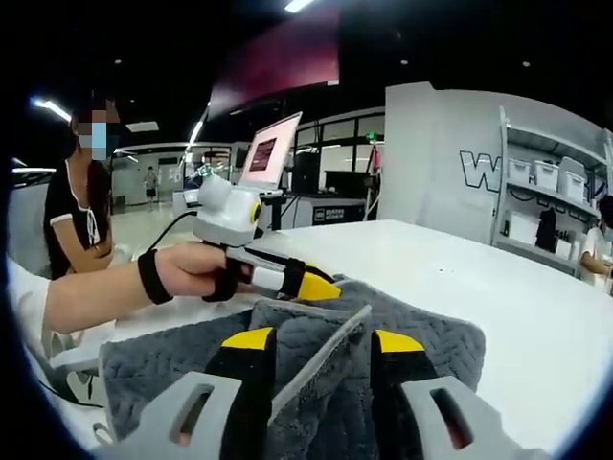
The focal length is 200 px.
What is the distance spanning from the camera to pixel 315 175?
2.760m

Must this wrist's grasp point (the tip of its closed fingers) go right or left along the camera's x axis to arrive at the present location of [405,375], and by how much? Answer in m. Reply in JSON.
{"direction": "right", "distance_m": 0.024}

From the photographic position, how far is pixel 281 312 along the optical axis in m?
0.178

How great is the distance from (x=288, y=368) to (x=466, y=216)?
2594 mm

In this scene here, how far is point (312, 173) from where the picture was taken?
2.731m

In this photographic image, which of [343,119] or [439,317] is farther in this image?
[343,119]

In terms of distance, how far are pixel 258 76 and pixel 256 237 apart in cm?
54.1

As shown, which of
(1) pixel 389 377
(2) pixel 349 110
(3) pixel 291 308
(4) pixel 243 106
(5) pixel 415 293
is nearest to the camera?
(1) pixel 389 377

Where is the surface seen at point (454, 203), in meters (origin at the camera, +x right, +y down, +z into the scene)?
(1.696, -0.432, 2.022)

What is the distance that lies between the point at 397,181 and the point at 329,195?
0.938m

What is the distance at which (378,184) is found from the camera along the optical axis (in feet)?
8.606

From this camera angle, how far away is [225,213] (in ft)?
0.662

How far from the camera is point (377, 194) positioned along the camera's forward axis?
8.693ft

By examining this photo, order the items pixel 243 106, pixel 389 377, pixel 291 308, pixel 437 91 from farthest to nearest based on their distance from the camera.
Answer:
1. pixel 437 91
2. pixel 243 106
3. pixel 291 308
4. pixel 389 377

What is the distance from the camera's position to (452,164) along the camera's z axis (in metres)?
1.970

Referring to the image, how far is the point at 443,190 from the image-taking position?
2096 millimetres

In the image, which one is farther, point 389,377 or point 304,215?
point 304,215

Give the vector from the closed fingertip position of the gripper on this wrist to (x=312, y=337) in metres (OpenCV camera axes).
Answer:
(-0.014, 0.024, 0.020)

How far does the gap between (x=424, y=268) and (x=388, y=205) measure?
7.756 ft

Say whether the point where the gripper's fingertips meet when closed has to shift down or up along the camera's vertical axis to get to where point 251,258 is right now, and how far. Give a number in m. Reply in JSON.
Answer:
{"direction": "up", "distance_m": 0.035}

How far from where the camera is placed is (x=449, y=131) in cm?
188.5

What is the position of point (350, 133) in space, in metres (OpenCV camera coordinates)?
(0.681, -2.078, 3.566)

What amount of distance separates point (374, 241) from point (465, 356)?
1.649 feet

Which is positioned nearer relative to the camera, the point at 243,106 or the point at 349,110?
the point at 243,106

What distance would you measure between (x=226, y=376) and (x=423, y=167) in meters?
2.746

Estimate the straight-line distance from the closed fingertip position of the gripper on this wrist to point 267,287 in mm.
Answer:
91

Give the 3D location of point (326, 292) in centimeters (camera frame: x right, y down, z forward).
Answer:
(1.1, 5.8, 21.3)
